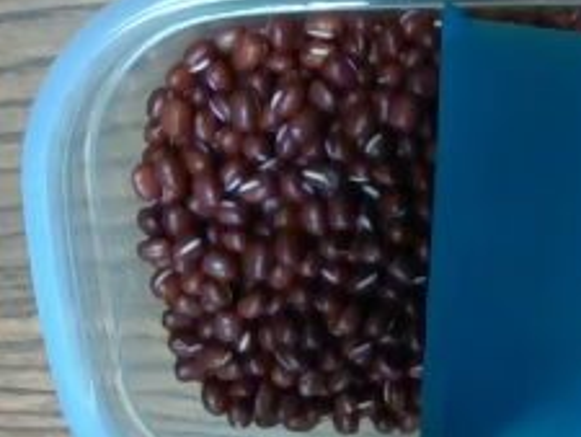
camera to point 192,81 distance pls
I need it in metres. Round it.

0.17 m

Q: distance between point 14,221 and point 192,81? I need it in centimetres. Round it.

9 cm

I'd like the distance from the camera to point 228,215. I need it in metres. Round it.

0.17 m

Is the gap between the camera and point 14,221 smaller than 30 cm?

yes

